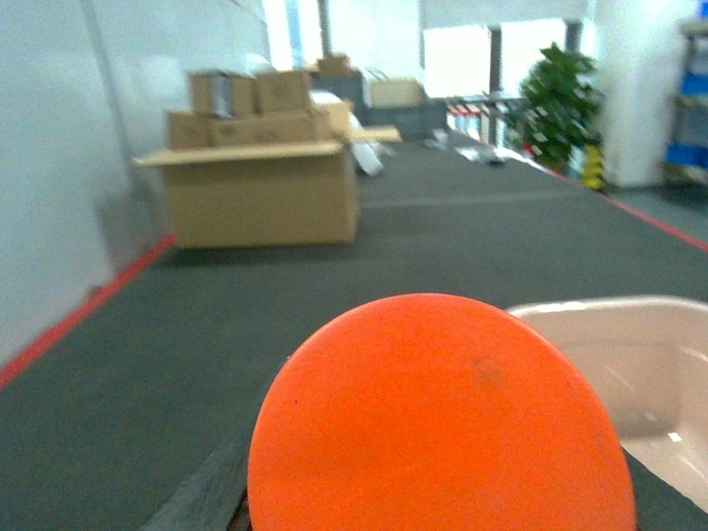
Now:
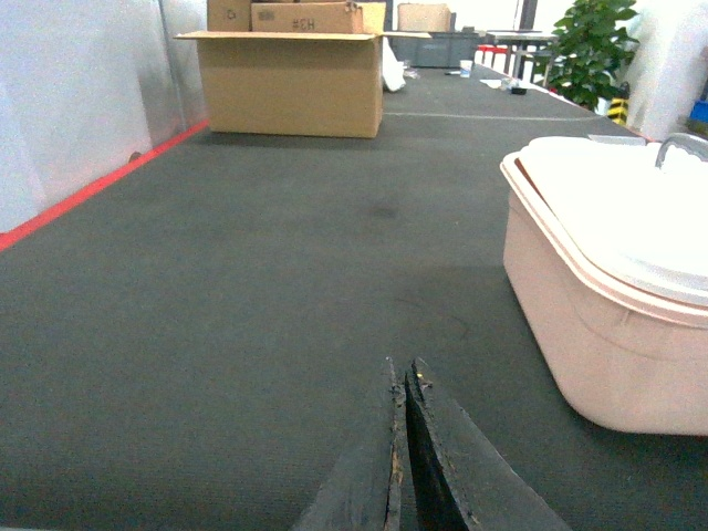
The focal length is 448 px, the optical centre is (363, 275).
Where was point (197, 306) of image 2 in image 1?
out of view
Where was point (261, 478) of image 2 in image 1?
out of view
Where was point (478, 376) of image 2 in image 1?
out of view
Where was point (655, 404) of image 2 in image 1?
out of view
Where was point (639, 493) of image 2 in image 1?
out of view
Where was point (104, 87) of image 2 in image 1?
[52, 230]
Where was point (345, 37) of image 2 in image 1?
[309, 149]
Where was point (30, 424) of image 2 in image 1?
out of view
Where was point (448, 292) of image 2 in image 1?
hidden
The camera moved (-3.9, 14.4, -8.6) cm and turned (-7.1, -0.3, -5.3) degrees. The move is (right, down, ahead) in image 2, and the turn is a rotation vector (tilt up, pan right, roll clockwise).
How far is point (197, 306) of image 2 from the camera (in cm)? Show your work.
Same point in image 1: out of view, so can't triangulate
Estimated depth: about 50.5 cm
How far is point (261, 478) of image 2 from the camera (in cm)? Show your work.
Same point in image 1: out of view, so can't triangulate
Estimated depth: about 32.7 cm
